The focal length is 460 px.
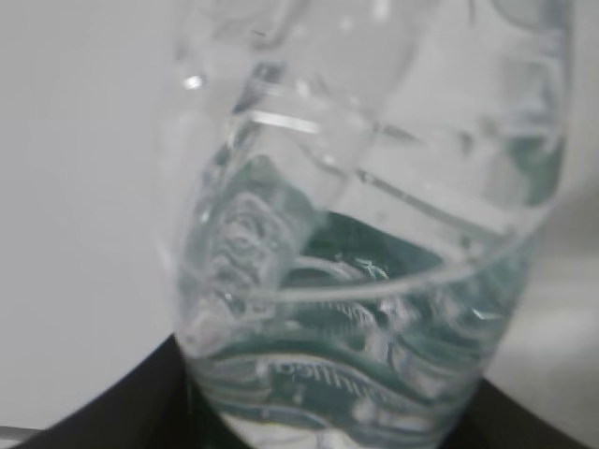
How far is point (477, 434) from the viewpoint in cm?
6.9

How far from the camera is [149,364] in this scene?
3.48 inches

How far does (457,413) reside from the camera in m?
0.077

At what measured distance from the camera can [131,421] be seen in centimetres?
7.1

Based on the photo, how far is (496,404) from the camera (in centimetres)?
7.9

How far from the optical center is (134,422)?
7.0cm
